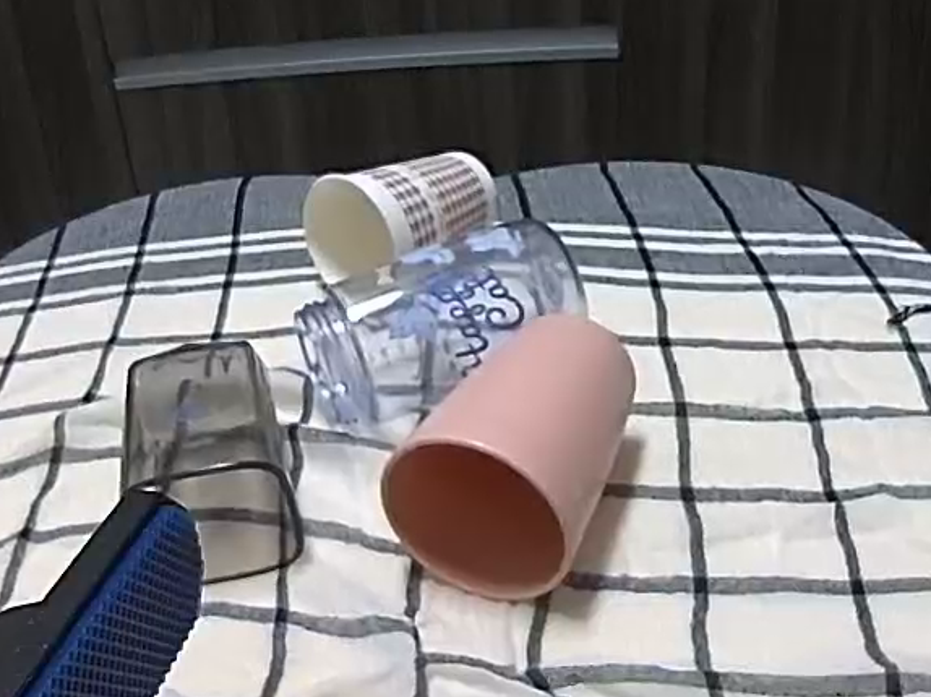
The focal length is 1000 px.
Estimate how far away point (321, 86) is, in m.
1.11
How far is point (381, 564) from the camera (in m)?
0.37
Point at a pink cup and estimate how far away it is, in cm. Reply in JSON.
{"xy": [510, 456], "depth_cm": 32.6}
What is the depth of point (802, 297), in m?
0.53
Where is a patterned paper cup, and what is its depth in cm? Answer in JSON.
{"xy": [394, 211], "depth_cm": 50.4}
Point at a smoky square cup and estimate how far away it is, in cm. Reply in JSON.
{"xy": [214, 456], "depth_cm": 37.7}
